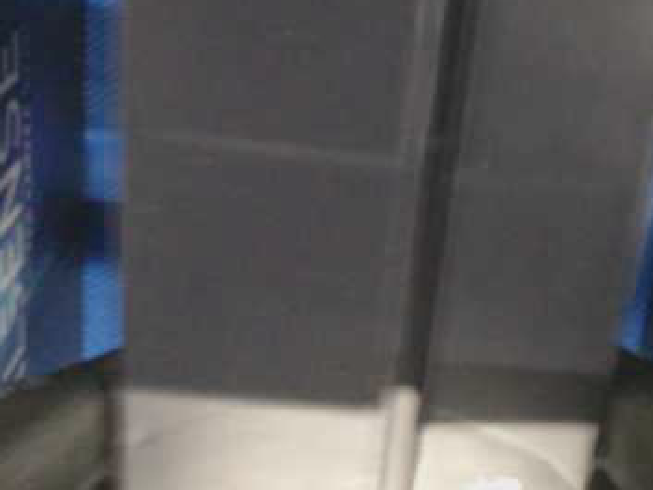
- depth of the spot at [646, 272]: 22 cm
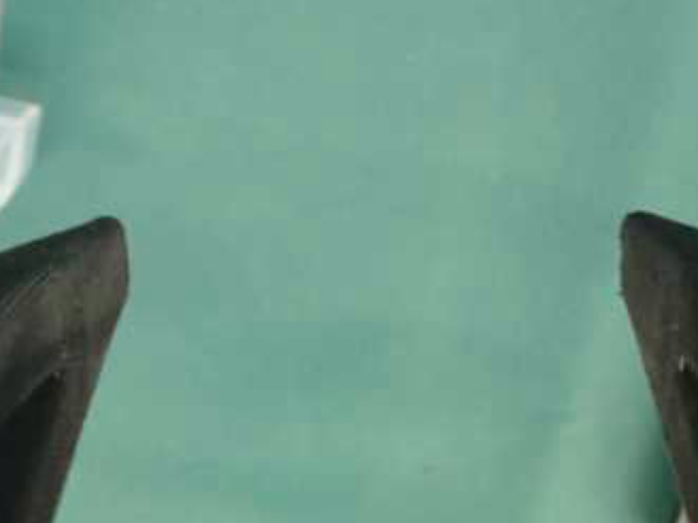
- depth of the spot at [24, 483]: 13 cm
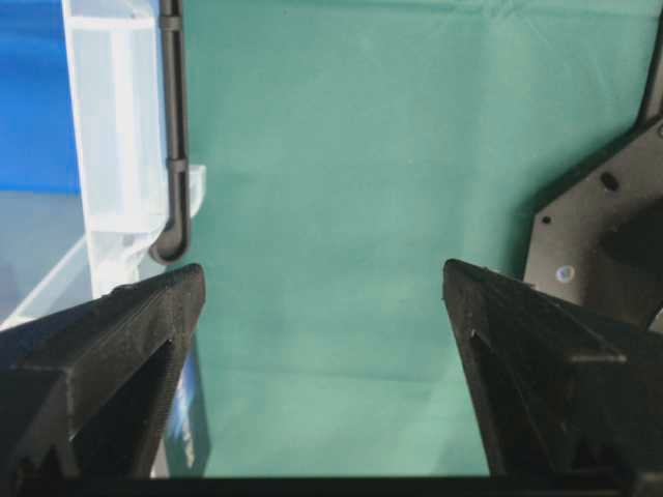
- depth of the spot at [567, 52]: 37 cm
